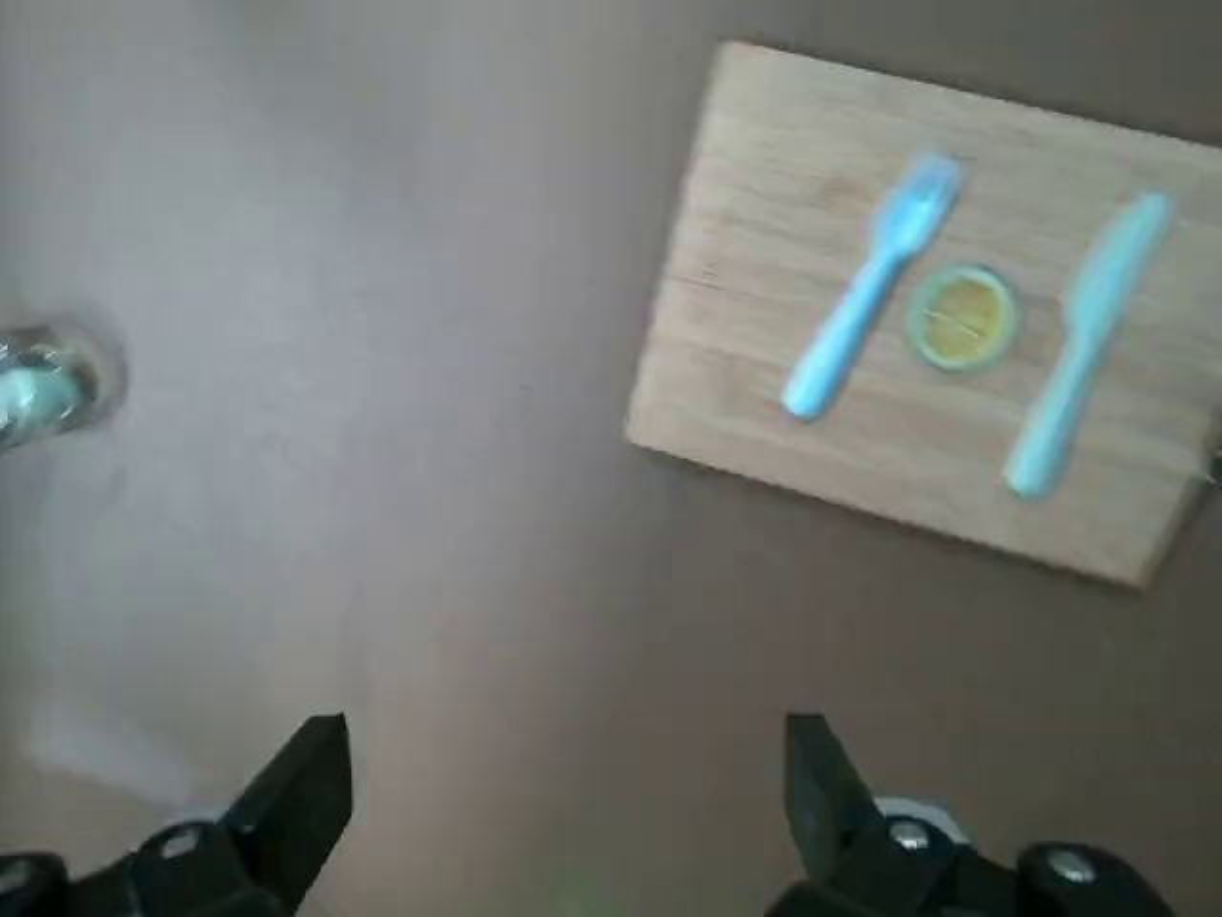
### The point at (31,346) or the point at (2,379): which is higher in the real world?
The point at (2,379) is higher.

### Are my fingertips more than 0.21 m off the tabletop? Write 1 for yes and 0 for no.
1.

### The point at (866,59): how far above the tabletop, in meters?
Its height is 0.000 m.

